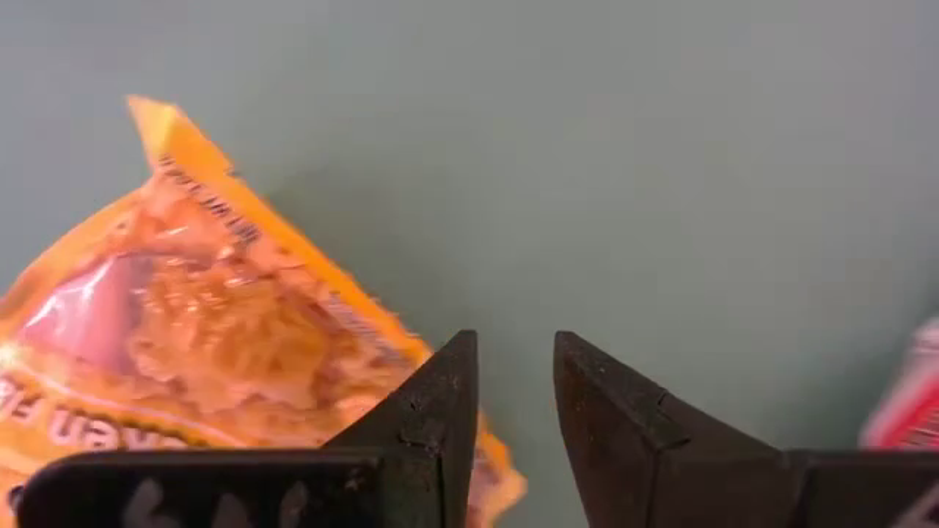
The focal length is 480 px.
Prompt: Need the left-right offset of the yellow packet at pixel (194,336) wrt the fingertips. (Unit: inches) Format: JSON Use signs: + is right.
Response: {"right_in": -2.6}

